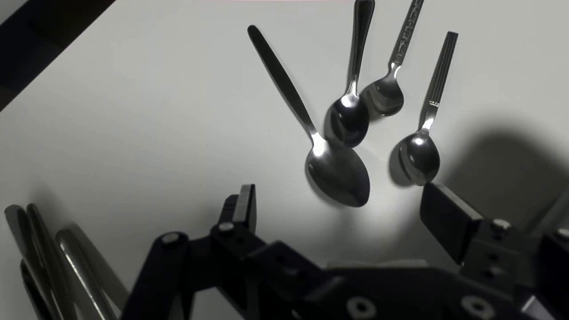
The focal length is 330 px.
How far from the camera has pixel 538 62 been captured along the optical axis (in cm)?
24.9

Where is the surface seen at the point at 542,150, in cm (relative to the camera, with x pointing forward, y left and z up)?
(23.7, -18.7, 0.8)

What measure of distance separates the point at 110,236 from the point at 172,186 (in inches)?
2.28

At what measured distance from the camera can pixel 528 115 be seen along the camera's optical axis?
24.2 centimetres

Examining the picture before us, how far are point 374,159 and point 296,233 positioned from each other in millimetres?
80

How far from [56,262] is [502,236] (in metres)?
0.278

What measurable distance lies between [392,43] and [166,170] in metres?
0.203

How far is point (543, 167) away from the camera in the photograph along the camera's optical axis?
0.235 metres

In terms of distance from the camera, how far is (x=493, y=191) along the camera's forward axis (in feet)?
0.767

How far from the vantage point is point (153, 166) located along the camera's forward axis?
0.820 ft

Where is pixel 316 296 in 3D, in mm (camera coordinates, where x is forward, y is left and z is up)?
(74, -7, -30)

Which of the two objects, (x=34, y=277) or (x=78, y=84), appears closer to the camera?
(x=34, y=277)

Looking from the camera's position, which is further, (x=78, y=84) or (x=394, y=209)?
(x=78, y=84)

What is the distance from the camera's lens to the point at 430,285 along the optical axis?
0.083m

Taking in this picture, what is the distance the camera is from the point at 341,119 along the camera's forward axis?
0.235 meters

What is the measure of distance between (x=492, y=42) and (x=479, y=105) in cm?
5.3

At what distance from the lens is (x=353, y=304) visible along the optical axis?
7.0 centimetres

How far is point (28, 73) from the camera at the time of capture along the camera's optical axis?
0.988ft

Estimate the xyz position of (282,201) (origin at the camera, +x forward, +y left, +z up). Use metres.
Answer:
(0.240, 0.002, -0.029)

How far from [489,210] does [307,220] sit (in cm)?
13.0
